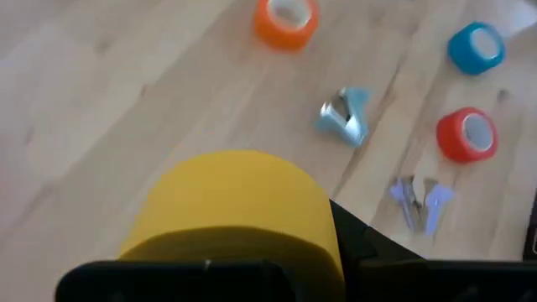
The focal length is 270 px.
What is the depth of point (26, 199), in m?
0.185
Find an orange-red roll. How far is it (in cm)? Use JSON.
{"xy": [466, 133], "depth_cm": 29.2}
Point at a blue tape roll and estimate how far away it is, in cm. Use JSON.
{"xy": [476, 46], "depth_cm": 32.5}
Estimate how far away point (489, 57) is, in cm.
32.6
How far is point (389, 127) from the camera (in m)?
0.289
